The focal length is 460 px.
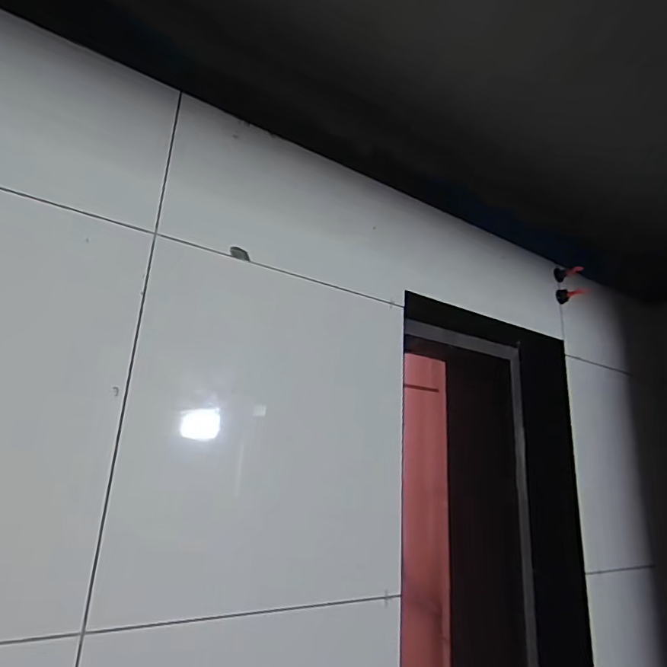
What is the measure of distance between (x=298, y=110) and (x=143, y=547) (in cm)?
71.0

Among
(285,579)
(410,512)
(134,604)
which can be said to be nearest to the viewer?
(134,604)

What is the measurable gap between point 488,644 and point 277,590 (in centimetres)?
56.3

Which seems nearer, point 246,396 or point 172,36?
point 246,396

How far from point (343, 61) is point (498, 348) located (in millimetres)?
650

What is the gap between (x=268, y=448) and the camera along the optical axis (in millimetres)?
602

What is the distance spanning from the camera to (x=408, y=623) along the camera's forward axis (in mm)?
2444

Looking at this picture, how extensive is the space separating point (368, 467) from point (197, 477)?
0.22 meters

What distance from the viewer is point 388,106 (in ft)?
2.62

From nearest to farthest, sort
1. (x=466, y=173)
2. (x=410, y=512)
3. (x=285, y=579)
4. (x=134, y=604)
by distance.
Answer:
(x=134, y=604)
(x=285, y=579)
(x=466, y=173)
(x=410, y=512)

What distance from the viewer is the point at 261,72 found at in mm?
780

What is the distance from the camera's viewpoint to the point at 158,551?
53.9 cm

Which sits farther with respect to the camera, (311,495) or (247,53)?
(247,53)

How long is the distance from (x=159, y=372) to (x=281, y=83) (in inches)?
21.23

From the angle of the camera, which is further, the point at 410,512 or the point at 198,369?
the point at 410,512

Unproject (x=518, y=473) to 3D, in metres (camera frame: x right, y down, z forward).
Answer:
(0.371, 0.282, 0.933)

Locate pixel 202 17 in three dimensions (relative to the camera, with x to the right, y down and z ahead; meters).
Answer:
(-0.205, -0.495, 0.727)

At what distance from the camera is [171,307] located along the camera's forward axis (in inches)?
22.03

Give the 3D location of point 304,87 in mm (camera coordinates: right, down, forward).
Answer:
(-49, -420, 791)

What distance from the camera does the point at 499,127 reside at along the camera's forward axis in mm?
870

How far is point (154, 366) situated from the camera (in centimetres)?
55.8

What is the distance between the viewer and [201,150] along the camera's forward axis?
0.58 meters

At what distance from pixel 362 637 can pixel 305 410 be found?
290mm
